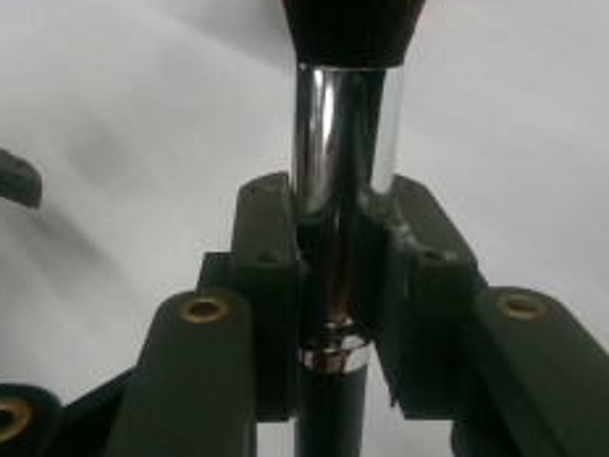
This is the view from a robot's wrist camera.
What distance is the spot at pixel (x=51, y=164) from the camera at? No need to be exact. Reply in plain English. That's 294 mm.
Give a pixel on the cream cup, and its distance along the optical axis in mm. There isn't a cream cup in this view.
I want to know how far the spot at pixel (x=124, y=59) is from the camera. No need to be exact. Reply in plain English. 304 mm or so.
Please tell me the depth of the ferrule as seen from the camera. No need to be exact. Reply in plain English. Close to 85 mm.
